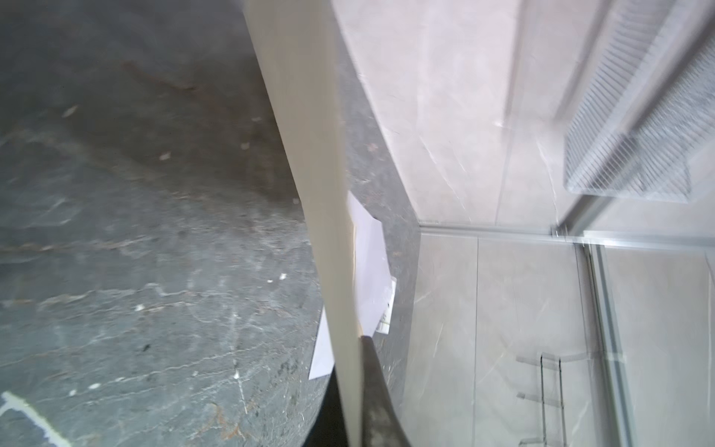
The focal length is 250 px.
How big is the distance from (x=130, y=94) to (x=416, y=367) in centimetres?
84.6

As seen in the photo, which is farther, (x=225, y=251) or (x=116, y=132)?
(x=225, y=251)

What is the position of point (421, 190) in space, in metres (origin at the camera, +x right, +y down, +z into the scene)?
(0.178, -0.056, 0.689)

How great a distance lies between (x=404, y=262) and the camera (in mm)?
651

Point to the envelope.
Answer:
[367,263]

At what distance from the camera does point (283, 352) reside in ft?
0.784

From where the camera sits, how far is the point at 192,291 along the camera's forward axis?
0.161 m

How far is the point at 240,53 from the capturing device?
0.187m

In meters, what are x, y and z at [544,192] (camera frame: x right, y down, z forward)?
(0.447, -0.043, 0.594)

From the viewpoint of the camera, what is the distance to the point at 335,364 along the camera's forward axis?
0.079 m

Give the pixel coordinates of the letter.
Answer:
(310,155)

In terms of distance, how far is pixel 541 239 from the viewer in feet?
2.470

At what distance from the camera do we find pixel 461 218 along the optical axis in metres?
0.797

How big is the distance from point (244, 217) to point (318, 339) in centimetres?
17.1

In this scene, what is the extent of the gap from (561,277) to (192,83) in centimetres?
90.8

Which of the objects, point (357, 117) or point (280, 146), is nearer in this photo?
point (280, 146)

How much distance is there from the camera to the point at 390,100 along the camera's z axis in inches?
17.41

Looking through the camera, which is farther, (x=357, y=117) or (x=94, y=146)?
(x=357, y=117)

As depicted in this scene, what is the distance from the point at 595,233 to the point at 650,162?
0.456 metres
